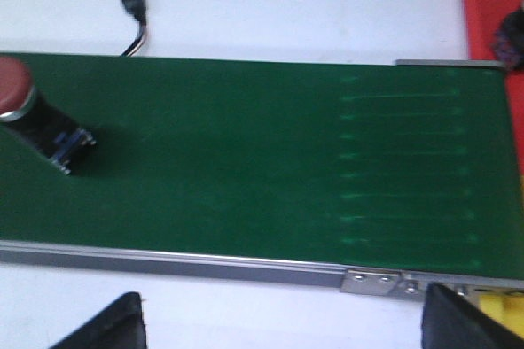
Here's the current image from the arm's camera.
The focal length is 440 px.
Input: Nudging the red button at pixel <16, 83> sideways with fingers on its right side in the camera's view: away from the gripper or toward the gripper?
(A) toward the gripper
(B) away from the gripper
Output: B
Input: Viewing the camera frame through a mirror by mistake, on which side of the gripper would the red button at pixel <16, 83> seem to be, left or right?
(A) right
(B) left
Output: A
